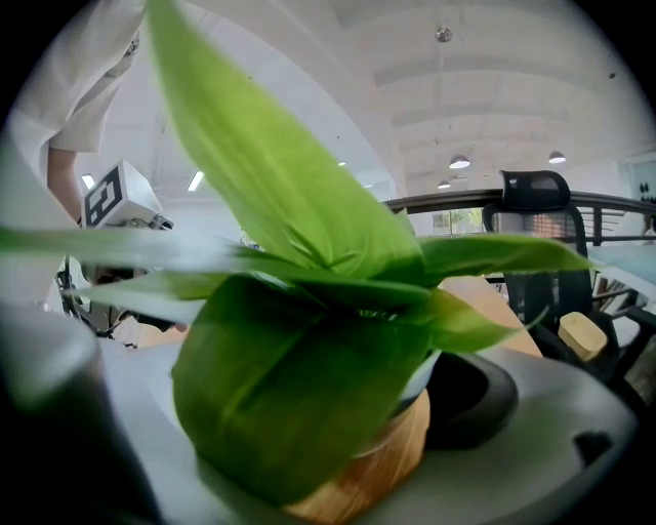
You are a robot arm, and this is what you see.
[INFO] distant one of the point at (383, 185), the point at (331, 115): The point at (383, 185)
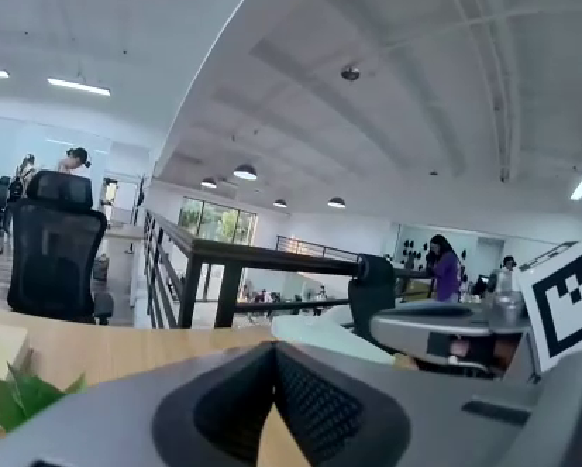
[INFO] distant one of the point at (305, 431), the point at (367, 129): The point at (367, 129)
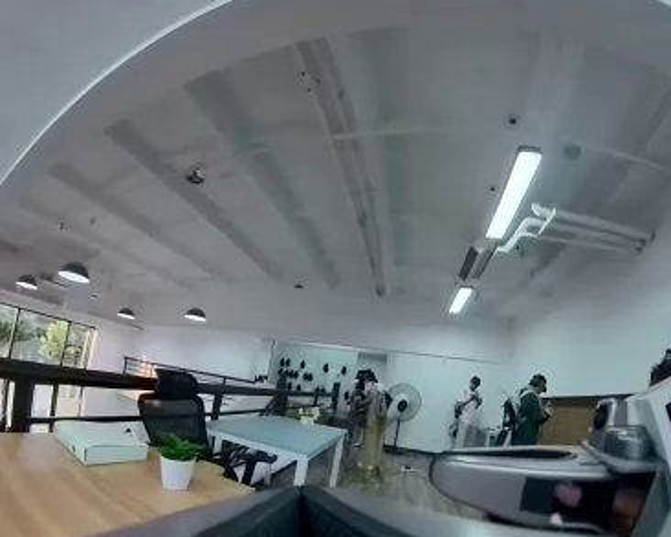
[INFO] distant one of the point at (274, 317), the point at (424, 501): The point at (274, 317)
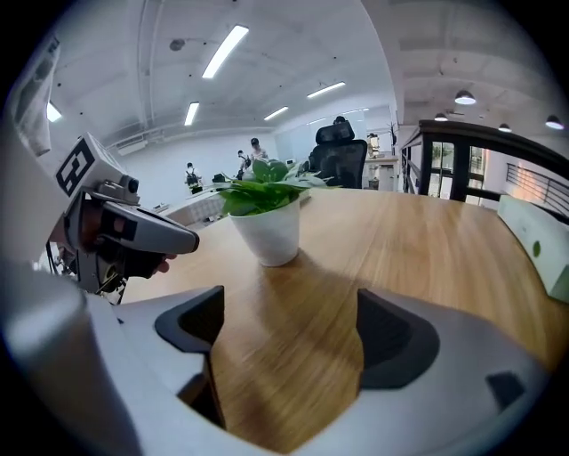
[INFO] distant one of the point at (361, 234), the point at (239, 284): The point at (361, 234)
